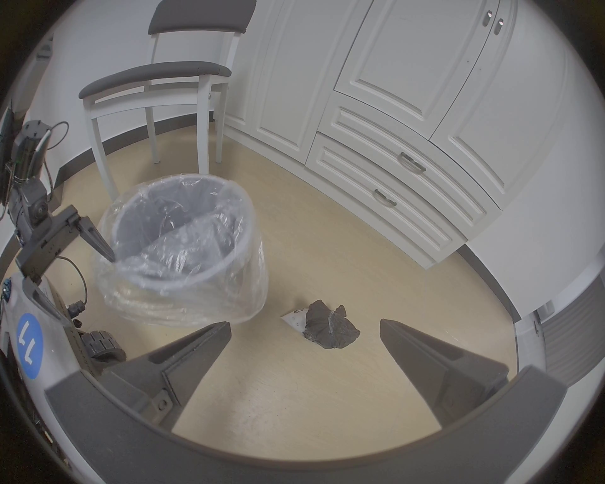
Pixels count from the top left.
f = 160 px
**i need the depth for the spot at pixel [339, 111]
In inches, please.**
20.6 inches

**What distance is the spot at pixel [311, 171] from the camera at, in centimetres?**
77.4 centimetres

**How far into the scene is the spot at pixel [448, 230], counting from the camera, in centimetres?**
53.4 centimetres

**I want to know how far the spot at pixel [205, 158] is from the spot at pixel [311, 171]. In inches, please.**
20.6 inches

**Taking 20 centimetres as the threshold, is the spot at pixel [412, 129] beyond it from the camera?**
yes

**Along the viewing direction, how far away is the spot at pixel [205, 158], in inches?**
14.5 inches

